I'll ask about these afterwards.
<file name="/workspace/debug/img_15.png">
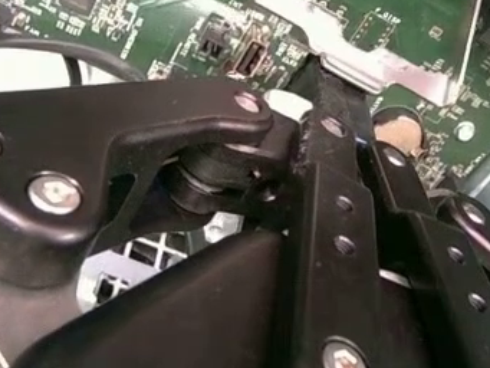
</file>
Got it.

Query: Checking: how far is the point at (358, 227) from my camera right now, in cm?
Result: 8.9 centimetres
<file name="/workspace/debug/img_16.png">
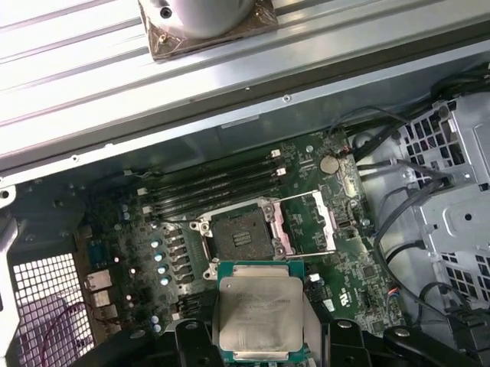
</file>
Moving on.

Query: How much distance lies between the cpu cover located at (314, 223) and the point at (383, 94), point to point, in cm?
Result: 14.5 centimetres
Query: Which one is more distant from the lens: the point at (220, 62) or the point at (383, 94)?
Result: the point at (220, 62)
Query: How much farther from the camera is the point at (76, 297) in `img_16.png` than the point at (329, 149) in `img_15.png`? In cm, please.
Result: 16.3 centimetres
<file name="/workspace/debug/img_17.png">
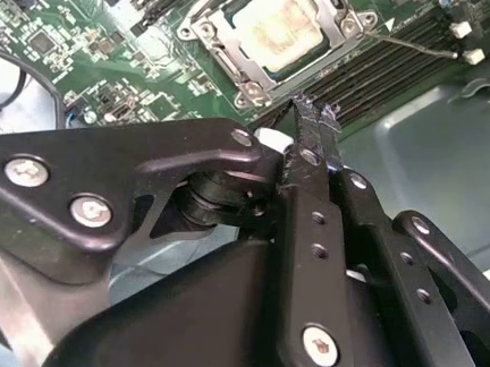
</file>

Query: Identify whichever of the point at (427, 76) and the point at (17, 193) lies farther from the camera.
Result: the point at (427, 76)
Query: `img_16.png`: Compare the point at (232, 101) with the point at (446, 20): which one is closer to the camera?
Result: the point at (232, 101)
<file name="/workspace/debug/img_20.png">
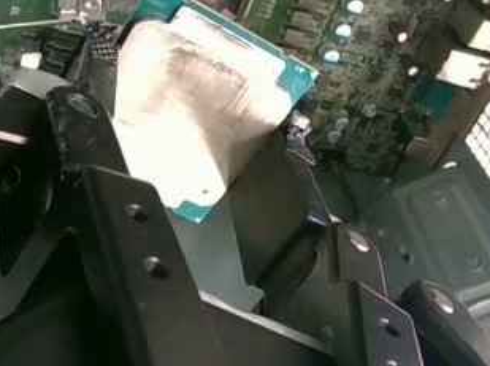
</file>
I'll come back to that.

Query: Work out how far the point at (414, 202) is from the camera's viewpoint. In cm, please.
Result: 33.1 centimetres
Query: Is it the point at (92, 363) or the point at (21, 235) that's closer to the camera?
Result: the point at (92, 363)
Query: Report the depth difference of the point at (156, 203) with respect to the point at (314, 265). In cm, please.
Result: -2.9 centimetres
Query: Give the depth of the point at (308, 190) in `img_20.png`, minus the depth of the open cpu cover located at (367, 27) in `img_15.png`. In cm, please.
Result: -5.4 centimetres
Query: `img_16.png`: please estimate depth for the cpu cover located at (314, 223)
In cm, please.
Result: 33.0 centimetres
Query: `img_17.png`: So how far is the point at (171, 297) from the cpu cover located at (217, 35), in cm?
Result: 21.4 centimetres
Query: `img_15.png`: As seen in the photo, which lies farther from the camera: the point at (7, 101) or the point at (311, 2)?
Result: the point at (311, 2)
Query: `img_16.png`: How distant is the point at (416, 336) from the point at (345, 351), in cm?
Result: 2.8 centimetres
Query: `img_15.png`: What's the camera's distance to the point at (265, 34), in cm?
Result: 19.2 centimetres
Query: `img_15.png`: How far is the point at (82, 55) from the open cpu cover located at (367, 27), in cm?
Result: 9.7 centimetres
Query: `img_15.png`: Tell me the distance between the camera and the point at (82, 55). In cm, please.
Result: 19.3 centimetres
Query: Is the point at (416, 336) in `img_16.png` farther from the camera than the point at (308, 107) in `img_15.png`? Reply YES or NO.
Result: NO
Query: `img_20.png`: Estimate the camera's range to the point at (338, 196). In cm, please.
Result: 36.3 centimetres
